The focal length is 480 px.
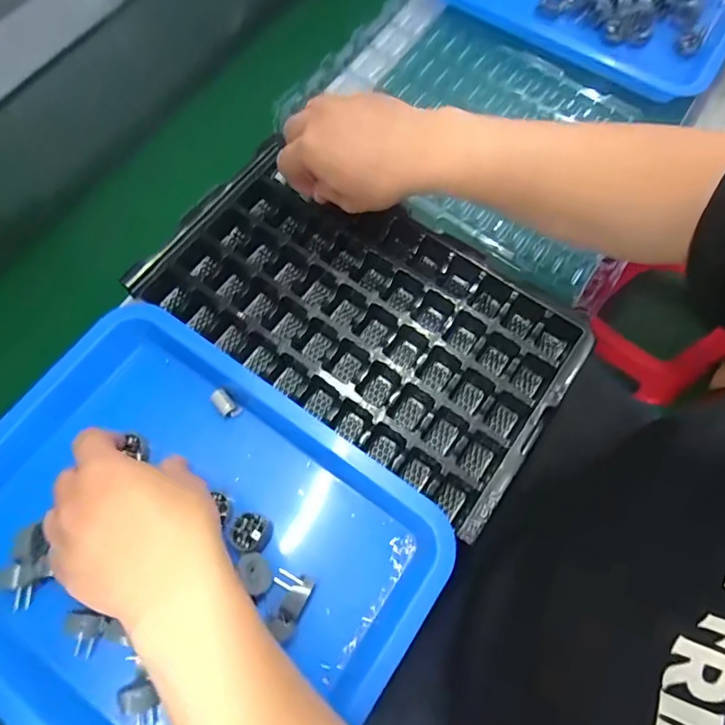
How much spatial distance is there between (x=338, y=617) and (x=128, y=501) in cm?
17.2

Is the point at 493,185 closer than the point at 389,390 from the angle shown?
Yes

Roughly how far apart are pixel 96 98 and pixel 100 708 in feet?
7.94

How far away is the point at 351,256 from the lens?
439mm

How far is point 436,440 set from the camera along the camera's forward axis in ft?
1.28

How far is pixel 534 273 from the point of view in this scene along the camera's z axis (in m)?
0.43

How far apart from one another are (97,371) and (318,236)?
0.23 m

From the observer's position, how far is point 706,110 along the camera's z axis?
0.70 m

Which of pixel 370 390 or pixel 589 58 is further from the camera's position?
pixel 589 58

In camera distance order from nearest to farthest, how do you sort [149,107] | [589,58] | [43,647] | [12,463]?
[43,647]
[12,463]
[589,58]
[149,107]

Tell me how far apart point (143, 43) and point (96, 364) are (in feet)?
6.92

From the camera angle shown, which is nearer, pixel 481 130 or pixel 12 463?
pixel 481 130

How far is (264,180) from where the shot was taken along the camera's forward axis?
44.3cm

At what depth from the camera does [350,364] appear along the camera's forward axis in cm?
41.1

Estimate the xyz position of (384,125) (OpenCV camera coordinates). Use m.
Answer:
(0.016, -0.172, 0.346)

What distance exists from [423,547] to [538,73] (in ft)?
1.64

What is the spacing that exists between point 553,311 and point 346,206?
0.626ft

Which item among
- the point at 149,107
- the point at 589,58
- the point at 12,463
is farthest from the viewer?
the point at 149,107

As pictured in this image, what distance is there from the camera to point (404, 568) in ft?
1.16

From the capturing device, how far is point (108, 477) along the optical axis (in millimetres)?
279

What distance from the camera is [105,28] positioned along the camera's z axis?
6.279 feet

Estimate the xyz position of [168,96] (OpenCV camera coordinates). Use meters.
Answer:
(-0.856, -1.176, 2.110)

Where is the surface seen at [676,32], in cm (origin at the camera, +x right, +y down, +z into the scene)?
(35.5, -37.2, 53.9)
